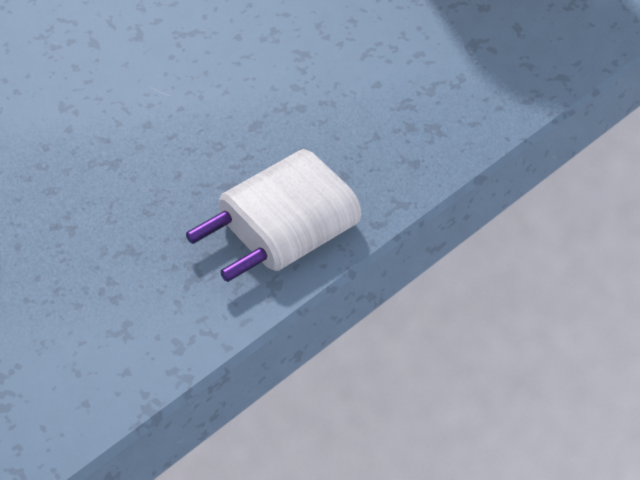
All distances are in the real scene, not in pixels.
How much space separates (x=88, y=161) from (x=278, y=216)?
0.078 meters

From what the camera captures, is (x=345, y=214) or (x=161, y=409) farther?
(x=345, y=214)

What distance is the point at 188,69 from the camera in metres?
0.450

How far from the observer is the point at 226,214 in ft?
1.288

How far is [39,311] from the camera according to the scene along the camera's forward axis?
0.382 meters

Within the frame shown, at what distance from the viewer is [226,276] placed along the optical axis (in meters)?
0.378

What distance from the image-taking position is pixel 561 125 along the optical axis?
43.5cm

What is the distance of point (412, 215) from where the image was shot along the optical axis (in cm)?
40.5

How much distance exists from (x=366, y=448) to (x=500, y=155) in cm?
73.7

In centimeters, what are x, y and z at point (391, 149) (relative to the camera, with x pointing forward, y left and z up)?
(42.3, -2.4, 3.1)

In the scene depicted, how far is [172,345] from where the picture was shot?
37.3cm

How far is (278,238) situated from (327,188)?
0.080 ft

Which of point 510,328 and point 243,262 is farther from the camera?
point 510,328

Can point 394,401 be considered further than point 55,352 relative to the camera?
Yes

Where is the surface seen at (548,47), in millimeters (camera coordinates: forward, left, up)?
(455, -83, 70)

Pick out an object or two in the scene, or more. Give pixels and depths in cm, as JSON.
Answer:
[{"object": "charger", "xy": [283, 213], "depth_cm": 38.5}]

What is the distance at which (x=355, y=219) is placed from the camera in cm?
39.3

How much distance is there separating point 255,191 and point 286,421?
0.774m
